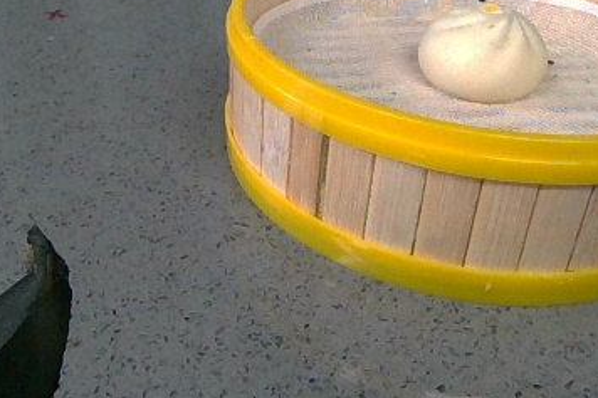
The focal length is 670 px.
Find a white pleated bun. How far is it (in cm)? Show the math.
Pixel: (482, 54)
Opposite edges: (432, 23), (538, 85)
Size in pixels = √((538 − 432)² + (85 − 23)²) = 123 px
True size ≈ 5.5 cm
Distance from the camera = focal length × true size ÷ size in pixels = 670 × 5.5 ÷ 123 = 30.0 cm
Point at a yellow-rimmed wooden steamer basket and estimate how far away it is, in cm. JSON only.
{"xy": [486, 219], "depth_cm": 21.6}
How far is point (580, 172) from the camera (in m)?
0.204
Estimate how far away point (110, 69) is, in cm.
37.7
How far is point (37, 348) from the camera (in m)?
0.087
